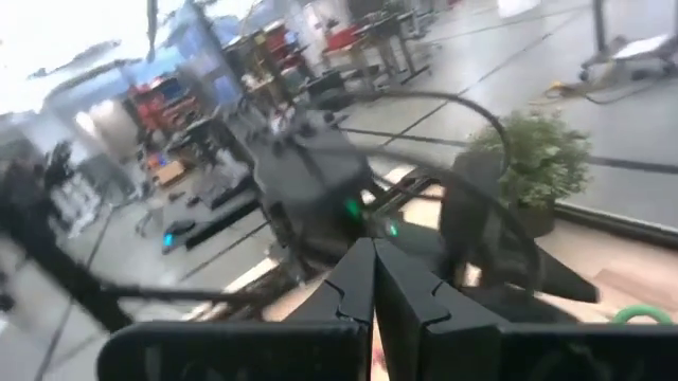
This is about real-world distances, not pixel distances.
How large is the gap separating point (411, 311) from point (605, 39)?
4018 millimetres

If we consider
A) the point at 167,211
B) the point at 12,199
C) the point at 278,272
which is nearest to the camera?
the point at 12,199

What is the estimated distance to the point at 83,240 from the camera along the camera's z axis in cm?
442.0

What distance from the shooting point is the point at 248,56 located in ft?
4.983

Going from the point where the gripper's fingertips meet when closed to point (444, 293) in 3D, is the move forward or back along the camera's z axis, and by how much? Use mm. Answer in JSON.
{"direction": "back", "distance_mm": 40}

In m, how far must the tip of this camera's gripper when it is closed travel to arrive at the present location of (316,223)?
0.139

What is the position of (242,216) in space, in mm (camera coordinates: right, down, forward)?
(-337, 81, 1181)

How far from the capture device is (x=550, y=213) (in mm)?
579

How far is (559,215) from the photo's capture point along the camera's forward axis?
23.96 inches

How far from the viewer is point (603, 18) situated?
3.041 m

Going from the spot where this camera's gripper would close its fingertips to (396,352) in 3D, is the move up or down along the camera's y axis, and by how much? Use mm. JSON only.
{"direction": "down", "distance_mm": 18}

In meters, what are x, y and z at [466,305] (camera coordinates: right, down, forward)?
(0.024, 0.021, 0.065)

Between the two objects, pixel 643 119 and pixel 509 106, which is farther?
pixel 509 106

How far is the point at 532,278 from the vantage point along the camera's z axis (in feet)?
0.729

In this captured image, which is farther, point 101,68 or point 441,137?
point 101,68

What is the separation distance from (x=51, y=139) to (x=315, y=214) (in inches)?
202.40

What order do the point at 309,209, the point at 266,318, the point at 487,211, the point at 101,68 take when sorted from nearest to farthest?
the point at 487,211
the point at 309,209
the point at 266,318
the point at 101,68

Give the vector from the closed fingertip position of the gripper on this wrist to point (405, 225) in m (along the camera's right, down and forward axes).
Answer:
(0.040, 0.007, 0.158)

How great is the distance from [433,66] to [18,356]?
218.94 inches

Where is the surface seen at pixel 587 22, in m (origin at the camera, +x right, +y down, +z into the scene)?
(2.842, -1.959, 3.921)

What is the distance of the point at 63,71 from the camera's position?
380.7 cm

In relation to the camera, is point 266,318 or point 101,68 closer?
point 266,318

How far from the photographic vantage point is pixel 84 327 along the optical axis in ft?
9.504

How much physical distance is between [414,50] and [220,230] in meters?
4.769

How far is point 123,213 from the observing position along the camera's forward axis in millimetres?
4940

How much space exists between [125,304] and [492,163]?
0.693 meters

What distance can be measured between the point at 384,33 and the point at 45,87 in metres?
4.228
